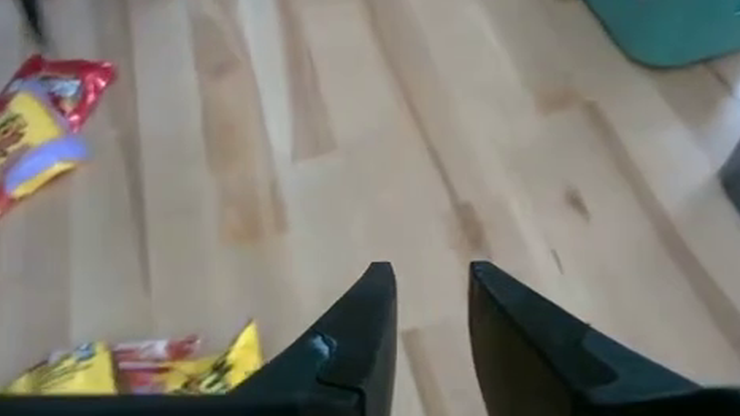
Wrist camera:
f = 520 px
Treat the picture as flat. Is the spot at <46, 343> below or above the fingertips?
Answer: Below
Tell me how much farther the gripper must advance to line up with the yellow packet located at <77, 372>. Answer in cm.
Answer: About 11.8 cm
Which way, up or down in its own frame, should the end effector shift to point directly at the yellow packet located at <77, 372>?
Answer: Down
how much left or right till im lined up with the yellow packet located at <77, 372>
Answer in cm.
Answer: Left 17.2 cm
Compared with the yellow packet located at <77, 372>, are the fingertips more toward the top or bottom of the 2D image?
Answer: Top
